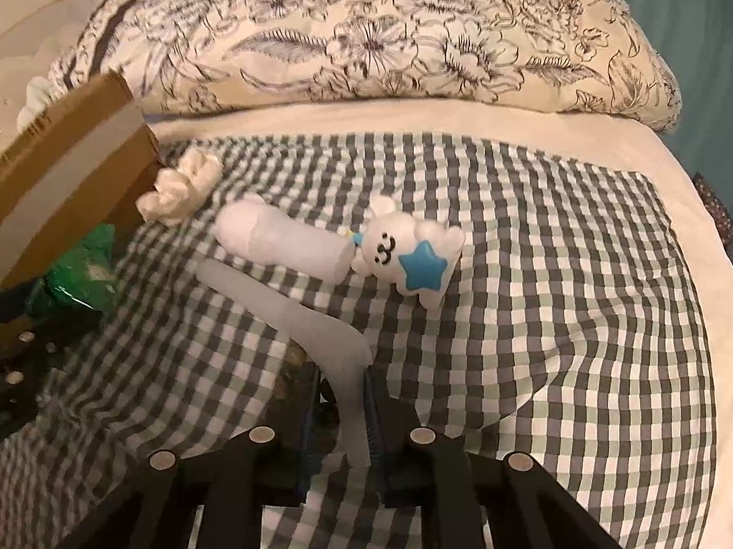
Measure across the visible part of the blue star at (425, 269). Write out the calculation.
Real size ≈ 2.6 cm
Opposite edges: (419, 243), (430, 288)
Size in pixels = √((430 - 419)² + (288 - 243)²) = 46 px
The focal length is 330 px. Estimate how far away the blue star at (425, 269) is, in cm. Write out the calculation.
Distance = focal length × real size / size in pixels = 330 × 2.6 / 46 = 18.7 cm
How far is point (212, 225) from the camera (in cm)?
26.4
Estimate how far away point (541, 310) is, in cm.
17.6
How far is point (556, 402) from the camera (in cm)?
14.5
